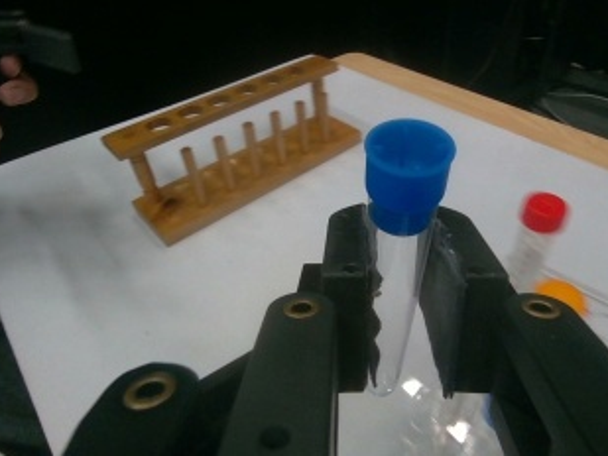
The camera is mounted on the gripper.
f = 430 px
* **camera range to the blue cap:** 6.5 cm.
* **the blue cap real width:** 1.2 cm.
* **true length of the blue cap:** 1.9 cm.
